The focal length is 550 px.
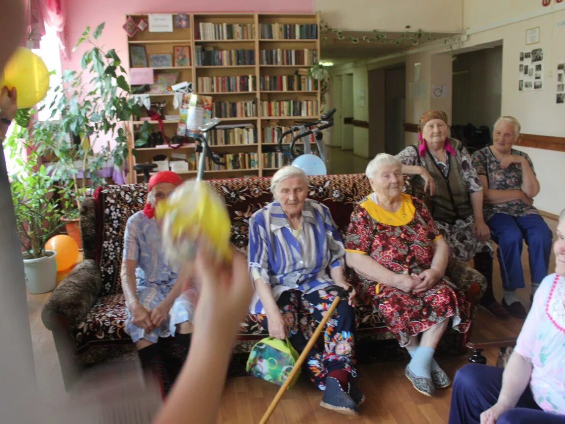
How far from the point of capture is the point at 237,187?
310cm

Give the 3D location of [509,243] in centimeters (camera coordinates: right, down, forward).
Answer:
(139, 19, 333)

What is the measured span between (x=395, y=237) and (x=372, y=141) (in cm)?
992

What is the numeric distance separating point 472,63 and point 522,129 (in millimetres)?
3744

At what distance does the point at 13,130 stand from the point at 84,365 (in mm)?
2965

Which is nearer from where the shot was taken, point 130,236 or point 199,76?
point 130,236

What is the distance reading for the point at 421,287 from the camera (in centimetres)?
264

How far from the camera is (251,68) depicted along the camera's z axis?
716 centimetres

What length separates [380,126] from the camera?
12454 mm

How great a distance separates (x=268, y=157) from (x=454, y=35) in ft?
11.1

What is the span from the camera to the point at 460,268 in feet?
9.45

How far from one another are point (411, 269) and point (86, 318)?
1.59 meters

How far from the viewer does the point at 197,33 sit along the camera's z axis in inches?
271

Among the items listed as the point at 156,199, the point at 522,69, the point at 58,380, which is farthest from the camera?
the point at 522,69

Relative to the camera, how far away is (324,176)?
129 inches

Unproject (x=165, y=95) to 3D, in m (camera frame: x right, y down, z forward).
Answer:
(-1.48, -1.47, 6.93)

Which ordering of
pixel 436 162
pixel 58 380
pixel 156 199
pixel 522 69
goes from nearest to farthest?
pixel 58 380, pixel 156 199, pixel 436 162, pixel 522 69

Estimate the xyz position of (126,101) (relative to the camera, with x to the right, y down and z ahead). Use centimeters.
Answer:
(-149, -105, 523)

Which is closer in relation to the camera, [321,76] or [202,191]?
[202,191]

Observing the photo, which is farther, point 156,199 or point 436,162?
point 436,162

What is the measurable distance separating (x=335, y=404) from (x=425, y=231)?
3.31ft

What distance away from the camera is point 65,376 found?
2.39ft

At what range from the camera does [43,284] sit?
4.04 m
